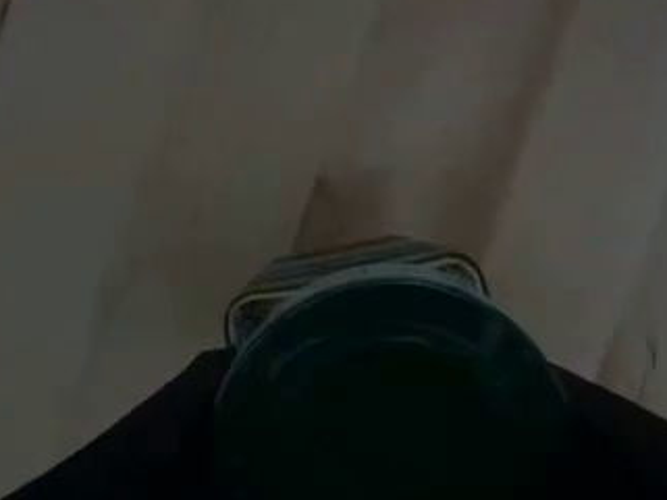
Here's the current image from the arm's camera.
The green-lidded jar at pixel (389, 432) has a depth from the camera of 0.080 m.
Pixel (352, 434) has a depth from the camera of 0.080 m.
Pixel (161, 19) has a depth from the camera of 0.180 m.
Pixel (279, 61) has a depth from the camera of 0.182 m.
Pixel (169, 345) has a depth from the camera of 0.185 m.
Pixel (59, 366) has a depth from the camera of 0.185 m.
